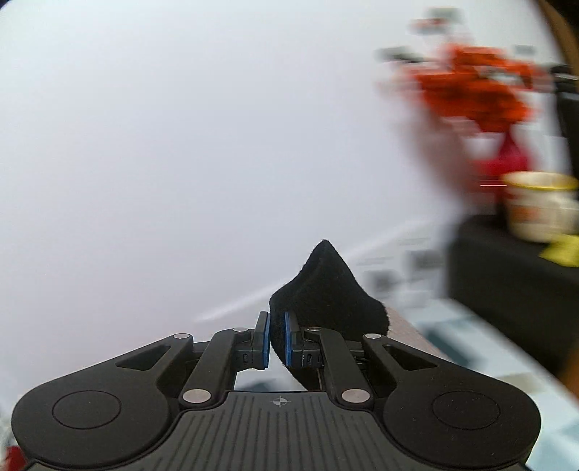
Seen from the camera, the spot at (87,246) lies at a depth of 13.1 inches.
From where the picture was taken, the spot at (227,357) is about 3.0 inches away.
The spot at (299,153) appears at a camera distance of 14.2 inches.
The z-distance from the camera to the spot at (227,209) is 14.3 inches.
